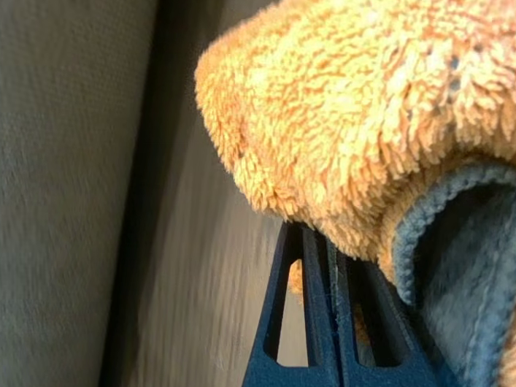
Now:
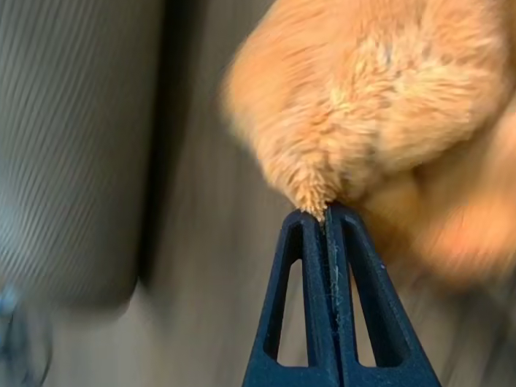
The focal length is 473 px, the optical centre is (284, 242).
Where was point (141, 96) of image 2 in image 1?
[94, 314]
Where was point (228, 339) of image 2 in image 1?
out of view
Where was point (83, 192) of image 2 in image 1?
out of view
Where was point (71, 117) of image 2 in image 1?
[18, 346]
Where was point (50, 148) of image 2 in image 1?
out of view
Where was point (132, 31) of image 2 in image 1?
[85, 268]
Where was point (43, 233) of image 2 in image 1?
out of view
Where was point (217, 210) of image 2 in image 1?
out of view
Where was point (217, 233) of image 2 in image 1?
out of view
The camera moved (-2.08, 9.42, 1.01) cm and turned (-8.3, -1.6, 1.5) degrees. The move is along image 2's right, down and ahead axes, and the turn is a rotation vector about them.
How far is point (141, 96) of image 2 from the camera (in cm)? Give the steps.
Match in image 1: (94, 314)
Lens distortion: small
Without the rotation = (94, 314) rotated by (8.3, 1.6, -1.5) degrees = (112, 249)
Disparity in y = 249 - 96 = 153 px
Pixels from centre = 249 - 242 = 7 px
Depth = (focal length · move down - pixels from centre · move ahead) / disparity = (473 · 9.42 - 7 · 1.01) / 153 = (4455.66 - 7.07) / 153 = 4448.59 / 153 = 29.1 cm
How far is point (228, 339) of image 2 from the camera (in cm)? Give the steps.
Match in image 1: out of view, so can't triangulate
Depth by eye ≈ 31.3 cm
